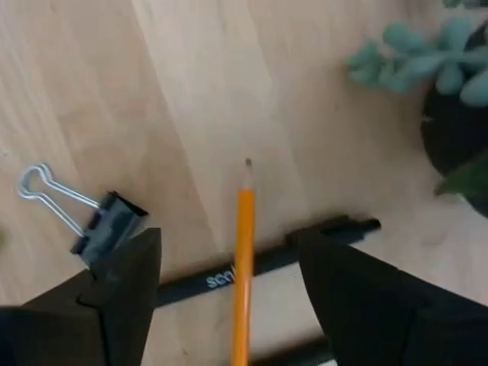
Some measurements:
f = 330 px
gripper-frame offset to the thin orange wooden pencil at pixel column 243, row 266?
Right by 0.4 inches / down by 1.1 inches / forward by 1.0 inches.

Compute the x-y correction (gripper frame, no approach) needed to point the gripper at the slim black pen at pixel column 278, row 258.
Right by 1.0 inches / down by 1.1 inches.

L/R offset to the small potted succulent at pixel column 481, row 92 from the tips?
Right by 2.8 inches.

